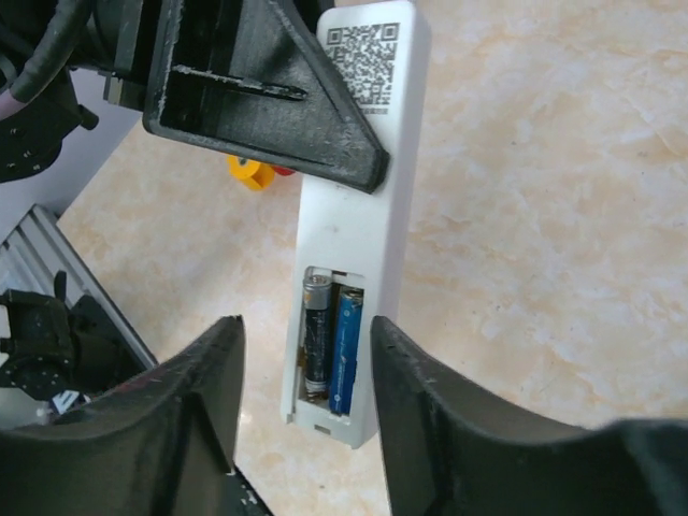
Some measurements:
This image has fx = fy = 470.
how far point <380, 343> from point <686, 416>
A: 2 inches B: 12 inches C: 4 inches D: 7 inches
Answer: B
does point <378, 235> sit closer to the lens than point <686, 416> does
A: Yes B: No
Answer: A
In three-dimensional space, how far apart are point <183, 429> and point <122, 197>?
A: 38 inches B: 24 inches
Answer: B
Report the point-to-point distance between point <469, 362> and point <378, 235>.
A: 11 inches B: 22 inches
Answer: A
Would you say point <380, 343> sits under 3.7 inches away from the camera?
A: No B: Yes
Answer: A
